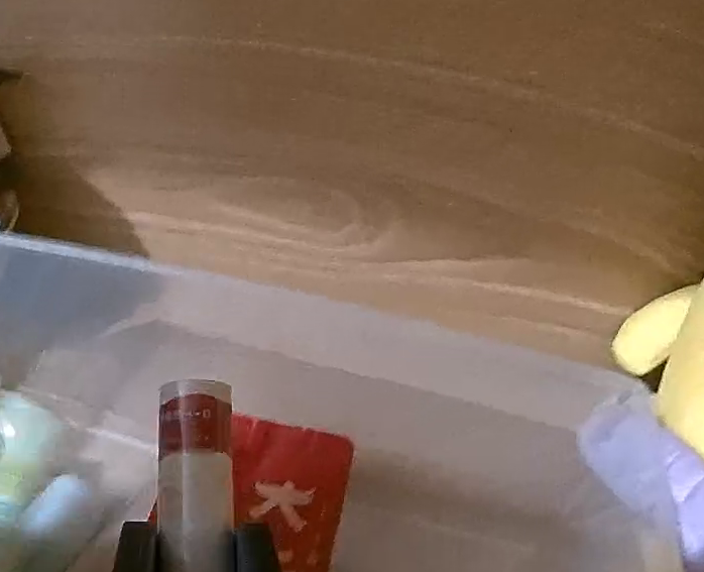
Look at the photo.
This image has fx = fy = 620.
<question>Compare the spot at column 92, row 472 with the red packet located at column 296, row 488: which one is closer to the camera?
A) the red packet located at column 296, row 488
B) the spot at column 92, row 472</question>
<answer>A)</answer>
<question>Taking depth into account, what's the distance between the spot at column 357, row 448 and the spot at column 133, row 368?
A) 17.2 cm
B) 4.2 cm
C) 2.1 cm
D) 8.5 cm</question>
<answer>D)</answer>
<question>Measured from the camera, is the spot at column 133, row 368 farther than the spot at column 607, row 536?
A) Yes
B) No</question>
<answer>A)</answer>
<question>So which is further, the spot at column 357, row 448 or the spot at column 643, row 533?
A) the spot at column 357, row 448
B) the spot at column 643, row 533</question>
<answer>A)</answer>
